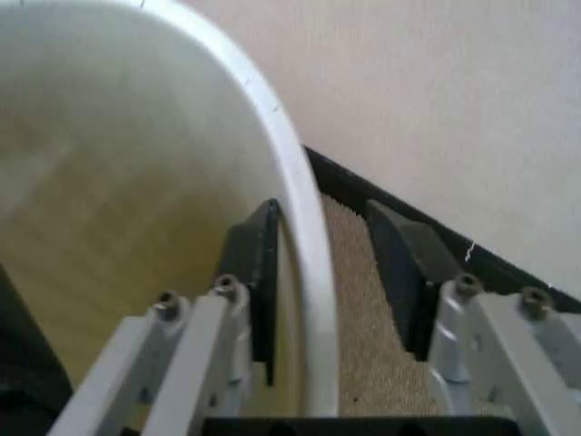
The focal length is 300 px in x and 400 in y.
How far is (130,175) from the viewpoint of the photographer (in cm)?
19.5

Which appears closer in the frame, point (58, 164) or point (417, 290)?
point (417, 290)

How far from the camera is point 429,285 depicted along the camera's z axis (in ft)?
0.296

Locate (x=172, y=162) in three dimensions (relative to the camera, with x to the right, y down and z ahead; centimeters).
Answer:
(-7.3, -2.7, 18.7)

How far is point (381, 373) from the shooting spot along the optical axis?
13.09 inches

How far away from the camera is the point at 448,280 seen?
0.090m

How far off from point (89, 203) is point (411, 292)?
0.204 meters

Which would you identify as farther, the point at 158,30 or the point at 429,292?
the point at 158,30

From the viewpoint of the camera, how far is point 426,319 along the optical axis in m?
0.096

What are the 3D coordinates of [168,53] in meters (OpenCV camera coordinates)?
(-0.062, -0.064, 0.151)

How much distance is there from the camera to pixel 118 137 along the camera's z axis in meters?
0.182

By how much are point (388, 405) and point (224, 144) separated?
0.934ft

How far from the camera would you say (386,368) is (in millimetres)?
334

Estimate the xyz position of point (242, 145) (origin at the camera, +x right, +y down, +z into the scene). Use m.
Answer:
(-0.022, -0.028, 0.149)

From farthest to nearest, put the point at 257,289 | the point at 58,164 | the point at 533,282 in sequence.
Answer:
the point at 533,282, the point at 58,164, the point at 257,289

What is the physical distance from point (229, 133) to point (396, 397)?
291 millimetres

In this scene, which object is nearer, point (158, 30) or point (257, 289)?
point (257, 289)

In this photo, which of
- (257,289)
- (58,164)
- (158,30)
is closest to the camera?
(257,289)

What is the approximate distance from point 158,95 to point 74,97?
0.051 meters

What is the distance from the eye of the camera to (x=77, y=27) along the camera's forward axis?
0.496 feet

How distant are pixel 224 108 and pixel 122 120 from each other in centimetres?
7.3

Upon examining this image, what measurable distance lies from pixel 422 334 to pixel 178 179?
6.23 inches

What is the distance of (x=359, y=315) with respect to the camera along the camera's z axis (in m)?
0.355
